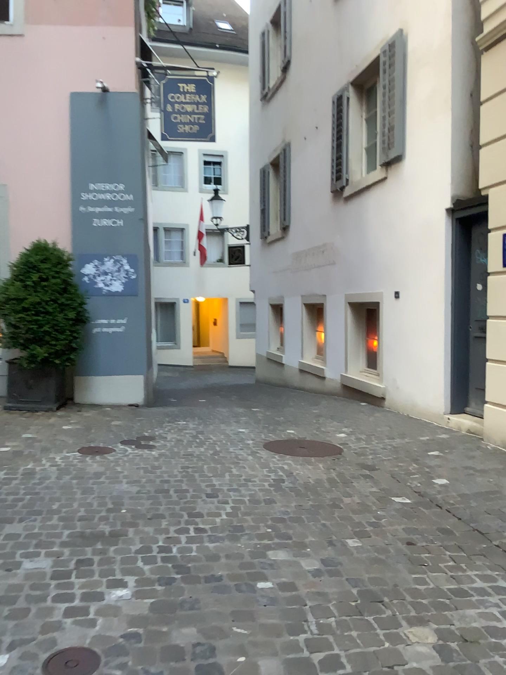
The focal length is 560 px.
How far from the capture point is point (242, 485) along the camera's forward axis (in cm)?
375

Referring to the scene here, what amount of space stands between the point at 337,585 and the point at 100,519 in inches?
52.4

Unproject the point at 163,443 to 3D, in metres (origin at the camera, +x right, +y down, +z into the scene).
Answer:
(-0.78, 0.99, 4.91)

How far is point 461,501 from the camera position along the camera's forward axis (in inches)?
139

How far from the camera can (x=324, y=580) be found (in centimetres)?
248

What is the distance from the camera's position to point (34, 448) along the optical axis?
4.51 metres

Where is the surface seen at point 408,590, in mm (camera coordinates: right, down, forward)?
(679, 1129, 2420)

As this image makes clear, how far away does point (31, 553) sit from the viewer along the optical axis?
2602 mm

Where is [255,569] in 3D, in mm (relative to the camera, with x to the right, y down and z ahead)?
(17, 1093, 2549)

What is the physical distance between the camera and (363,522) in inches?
124

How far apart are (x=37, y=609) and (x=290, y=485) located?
1.96 meters

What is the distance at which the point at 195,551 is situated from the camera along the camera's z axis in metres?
2.70

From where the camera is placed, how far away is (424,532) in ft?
9.96

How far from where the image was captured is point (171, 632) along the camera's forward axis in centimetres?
203
